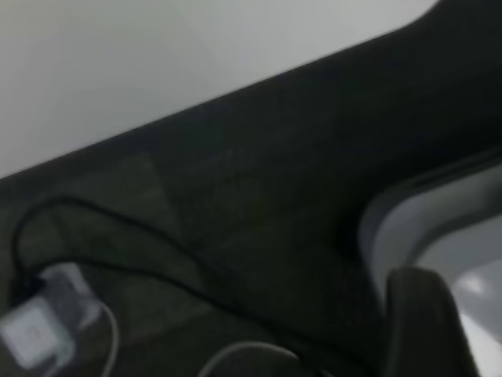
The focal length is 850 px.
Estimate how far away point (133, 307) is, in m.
1.268
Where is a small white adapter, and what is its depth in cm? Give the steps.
Position in the image: (39, 330)
Endpoints: (15, 360), (86, 285)
Apparent size = √((86 − 15)² + (360 − 285)²) = 103 px
Physical size ≈ 14.6 cm
Distance = focal length × physical size ÷ apparent size = 850 × 14.6 ÷ 103 = 120.5 cm
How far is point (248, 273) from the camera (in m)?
1.274
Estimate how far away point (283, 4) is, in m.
0.417
